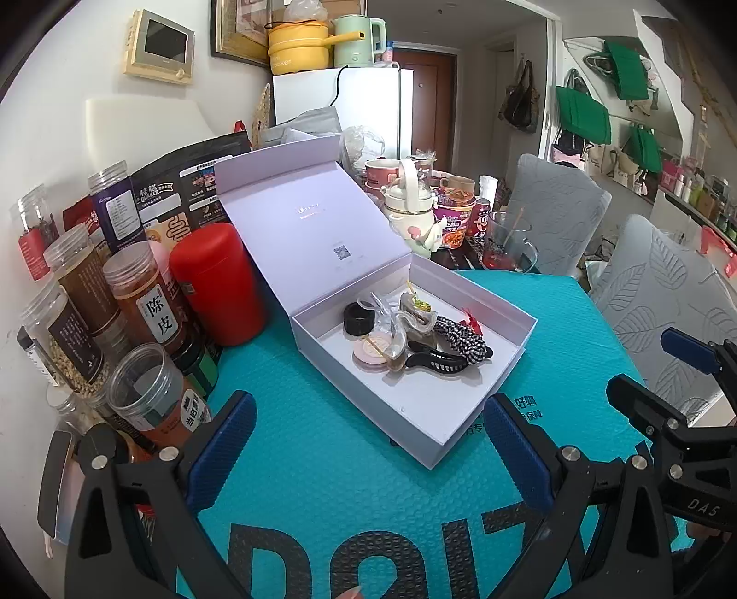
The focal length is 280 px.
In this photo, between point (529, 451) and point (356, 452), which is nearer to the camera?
point (529, 451)

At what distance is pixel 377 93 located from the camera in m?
0.785

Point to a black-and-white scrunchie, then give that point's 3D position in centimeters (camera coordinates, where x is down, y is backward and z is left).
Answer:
[463,339], at (3.2, -31.4, -11.2)

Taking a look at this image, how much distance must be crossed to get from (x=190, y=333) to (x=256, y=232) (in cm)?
15.7

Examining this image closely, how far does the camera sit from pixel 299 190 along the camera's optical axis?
0.400 metres

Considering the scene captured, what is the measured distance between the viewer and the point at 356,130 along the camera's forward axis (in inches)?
25.59

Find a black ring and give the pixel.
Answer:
(359, 320)

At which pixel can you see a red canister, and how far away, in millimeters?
[217,280], 300 millimeters

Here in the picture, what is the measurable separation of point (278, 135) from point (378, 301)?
1.558 feet

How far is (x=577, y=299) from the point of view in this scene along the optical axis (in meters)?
0.412

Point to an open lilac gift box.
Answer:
(441, 429)

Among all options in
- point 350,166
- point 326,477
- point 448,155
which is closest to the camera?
point 326,477

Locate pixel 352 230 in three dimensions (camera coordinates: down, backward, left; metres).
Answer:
(-0.120, -0.403, 0.022)

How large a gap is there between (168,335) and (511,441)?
1.012ft

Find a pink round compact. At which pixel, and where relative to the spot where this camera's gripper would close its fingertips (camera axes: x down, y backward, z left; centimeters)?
[368,358], offset (2.0, -20.2, -0.2)

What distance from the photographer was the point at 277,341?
14.69 inches

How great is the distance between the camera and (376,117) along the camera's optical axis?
84.5cm

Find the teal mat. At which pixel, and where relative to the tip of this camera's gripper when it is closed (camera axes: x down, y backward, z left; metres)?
(322, 484), offset (0.130, -0.101, 0.042)

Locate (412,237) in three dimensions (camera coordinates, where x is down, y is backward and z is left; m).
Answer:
(-0.120, -0.438, -0.073)

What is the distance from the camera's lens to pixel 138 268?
19.9cm

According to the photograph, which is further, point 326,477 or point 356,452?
point 356,452

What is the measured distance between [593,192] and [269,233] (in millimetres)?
823

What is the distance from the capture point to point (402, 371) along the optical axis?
0.331m
